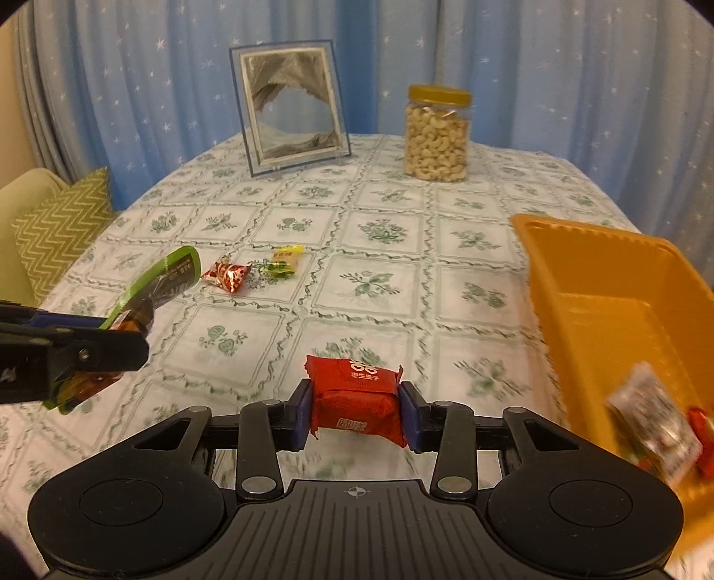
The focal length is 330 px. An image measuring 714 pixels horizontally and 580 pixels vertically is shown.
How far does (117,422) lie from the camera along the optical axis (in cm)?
18.4

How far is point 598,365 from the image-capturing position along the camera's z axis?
0.676 feet

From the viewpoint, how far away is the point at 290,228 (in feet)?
1.173

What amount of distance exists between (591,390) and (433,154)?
0.392m

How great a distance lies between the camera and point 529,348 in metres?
0.225

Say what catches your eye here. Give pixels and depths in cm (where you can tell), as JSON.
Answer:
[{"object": "red foil-wrapped square snack cake", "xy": [358, 396], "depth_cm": 12.4}, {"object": "clear wrapped snack", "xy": [655, 424]}, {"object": "orange plastic rectangular tray", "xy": [594, 263], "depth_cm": 24.7}]

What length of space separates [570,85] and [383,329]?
2.341 feet

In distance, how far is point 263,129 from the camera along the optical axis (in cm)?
43.2

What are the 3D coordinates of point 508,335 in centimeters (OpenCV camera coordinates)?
(11.6, 2.0, 23.5)

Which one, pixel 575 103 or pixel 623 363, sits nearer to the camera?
pixel 623 363

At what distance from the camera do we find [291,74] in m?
0.414

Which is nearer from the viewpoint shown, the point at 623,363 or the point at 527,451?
the point at 527,451

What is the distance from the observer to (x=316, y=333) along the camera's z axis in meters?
0.244

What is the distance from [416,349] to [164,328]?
0.676ft

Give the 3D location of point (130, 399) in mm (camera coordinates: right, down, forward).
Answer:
(-165, 67, 198)

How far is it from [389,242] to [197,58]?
0.776 metres

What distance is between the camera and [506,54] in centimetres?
53.0

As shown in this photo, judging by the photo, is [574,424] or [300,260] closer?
[574,424]
